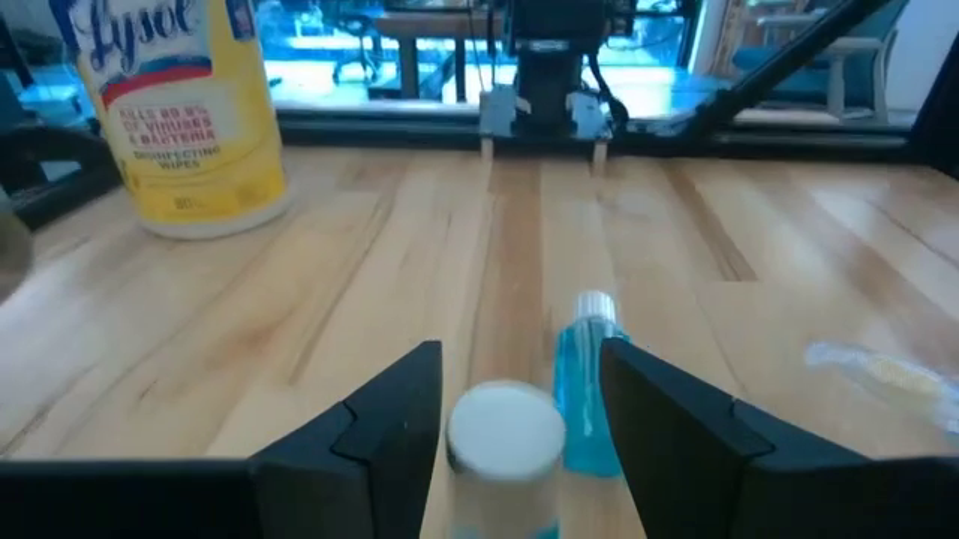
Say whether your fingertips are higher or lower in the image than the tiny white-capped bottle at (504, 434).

In the image, the fingertips appear higher than the tiny white-capped bottle at (504, 434).

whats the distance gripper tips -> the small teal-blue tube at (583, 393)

0.092 meters from the fingertips.

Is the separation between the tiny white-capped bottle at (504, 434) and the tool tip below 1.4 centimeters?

nope

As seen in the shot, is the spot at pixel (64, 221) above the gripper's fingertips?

Yep.

